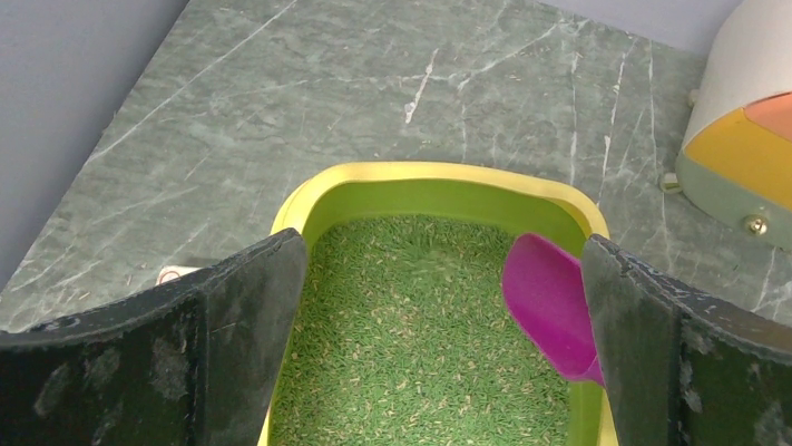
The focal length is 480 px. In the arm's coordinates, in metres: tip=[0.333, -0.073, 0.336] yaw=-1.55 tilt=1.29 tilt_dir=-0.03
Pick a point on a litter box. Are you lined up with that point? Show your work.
Litter box: pixel (340, 185)
Spot straight below the gripper: (396, 335)
Gap right in the picture ≈ -0.049 m
Gap up in the picture ≈ 0.085 m
Picture right, in the arm's axes = (cos(yaw), sin(yaw)) = (cos(-1.55), sin(-1.55)) = (0.021, -1.000)
Picture up, in the arm's axes = (-sin(yaw), cos(yaw)) = (1.000, 0.021)
Move = gap right * picture right + gap up * picture up = -0.049 * (0.021, -1.000) + 0.085 * (1.000, 0.021) = (0.084, 0.051) m
Target = tip + move = (0.333, -0.073) + (0.084, 0.051) = (0.417, -0.022) m
Length of the move = sqrt(0.084^2 + 0.051^2) = 0.098 m
Lined up (within 0.02 m)? 0.098 >= 0.02, so no
